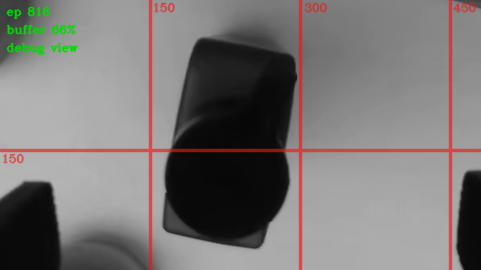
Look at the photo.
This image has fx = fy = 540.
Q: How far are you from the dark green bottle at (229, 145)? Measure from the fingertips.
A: 1.0 inches.
